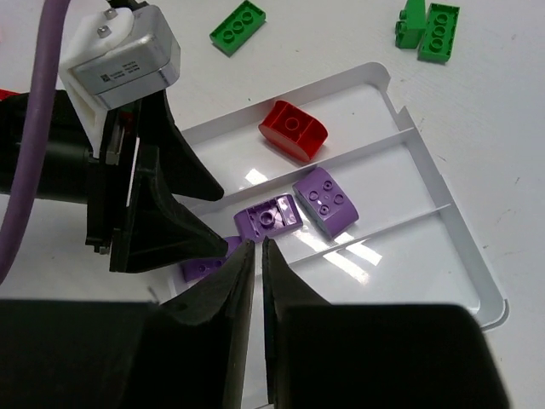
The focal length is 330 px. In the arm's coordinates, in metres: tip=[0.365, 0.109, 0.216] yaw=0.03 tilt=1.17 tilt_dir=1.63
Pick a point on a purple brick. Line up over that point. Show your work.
Purple brick: pixel (322, 198)
Spot straight below the gripper: (278, 279)
Offset right in the picture ≈ 0.043 m
Offset up in the picture ≈ 0.071 m
Picture right, in the arm's axes = (cos(yaw), sin(yaw)) = (cos(0.03), sin(0.03)) = (1.000, 0.030)
Picture up, in the arm's axes = (-sin(yaw), cos(yaw)) = (-0.030, 1.000)
Move = offset right × picture right + offset up × picture up = 0.043 × (1.000, 0.030) + 0.071 × (-0.030, 1.000) = (0.041, 0.072) m
New position = tip + move = (0.365, 0.109) + (0.041, 0.072) = (0.406, 0.181) m
Length of the move = √(0.041² + 0.072²) = 0.083 m
Already lined up (within 0.02 m)? 0.083 ≥ 0.02, so no
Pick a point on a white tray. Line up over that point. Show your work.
White tray: pixel (410, 250)
Spot straight below the gripper: (278, 279)
Offset right in the picture ≈ 0.130 m
Offset up in the picture ≈ 0.028 m
Picture right, in the arm's axes = (cos(yaw), sin(yaw)) = (cos(0.03), sin(0.03)) = (1.000, 0.030)
Picture up, in the arm's axes = (-sin(yaw), cos(yaw)) = (-0.030, 1.000)
Move = offset right × picture right + offset up × picture up = 0.130 × (1.000, 0.030) + 0.028 × (-0.030, 1.000) = (0.129, 0.032) m
New position = tip + move = (0.365, 0.109) + (0.129, 0.032) = (0.494, 0.141) m
Length of the move = √(0.129² + 0.032²) = 0.133 m
Already lined up (within 0.02 m)? 0.133 ≥ 0.02, so no
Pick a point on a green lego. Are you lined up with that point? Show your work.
Green lego: pixel (247, 19)
Spot straight below the gripper: (278, 279)
Offset right in the picture ≈ -0.036 m
Offset up in the picture ≈ 0.304 m
Picture right, in the arm's axes = (cos(yaw), sin(yaw)) = (cos(0.03), sin(0.03)) = (1.000, 0.030)
Picture up, in the arm's axes = (-sin(yaw), cos(yaw)) = (-0.030, 1.000)
Move = offset right × picture right + offset up × picture up = -0.036 × (1.000, 0.030) + 0.304 × (-0.030, 1.000) = (-0.045, 0.303) m
New position = tip + move = (0.365, 0.109) + (-0.045, 0.303) = (0.320, 0.412) m
Length of the move = √((-0.045)² + 0.303²) = 0.306 m
Lined up (within 0.02 m)? 0.306 ≥ 0.02, so no
